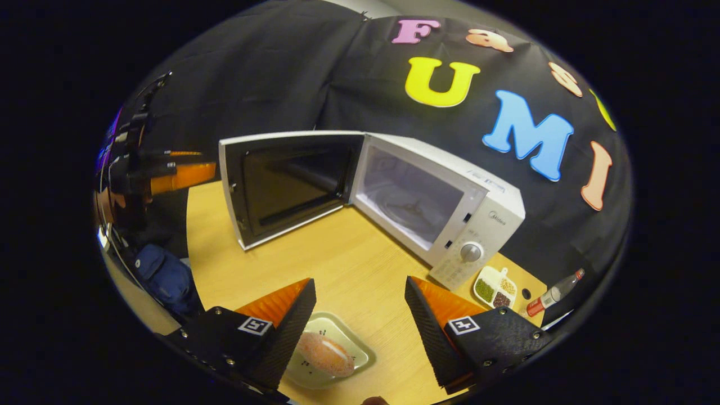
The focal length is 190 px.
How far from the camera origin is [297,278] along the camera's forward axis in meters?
0.298

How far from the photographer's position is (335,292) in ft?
0.948

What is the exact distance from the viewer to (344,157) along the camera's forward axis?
431 millimetres

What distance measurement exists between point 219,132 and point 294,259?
1.088 m

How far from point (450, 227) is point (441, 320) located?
0.869ft

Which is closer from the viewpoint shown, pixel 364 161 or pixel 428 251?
pixel 428 251

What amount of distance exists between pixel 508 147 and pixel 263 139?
71.8 centimetres

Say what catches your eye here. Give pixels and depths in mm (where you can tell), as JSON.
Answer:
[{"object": "food", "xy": [325, 353]}, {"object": "table", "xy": [349, 253], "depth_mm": 384}]

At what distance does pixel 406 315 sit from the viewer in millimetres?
266

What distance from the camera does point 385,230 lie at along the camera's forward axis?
482 mm

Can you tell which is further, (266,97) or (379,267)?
(266,97)

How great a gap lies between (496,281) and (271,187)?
0.606 meters

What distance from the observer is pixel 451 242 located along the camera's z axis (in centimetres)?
31.4

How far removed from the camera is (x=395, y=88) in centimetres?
65.9

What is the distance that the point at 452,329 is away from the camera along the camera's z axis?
0.061m

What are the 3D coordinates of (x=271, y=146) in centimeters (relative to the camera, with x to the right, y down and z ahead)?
(-14.9, -11.3, 25.8)

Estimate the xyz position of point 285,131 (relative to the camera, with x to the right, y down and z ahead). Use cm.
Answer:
(-49.7, -55.8, 102.1)

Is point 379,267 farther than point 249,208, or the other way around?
point 379,267
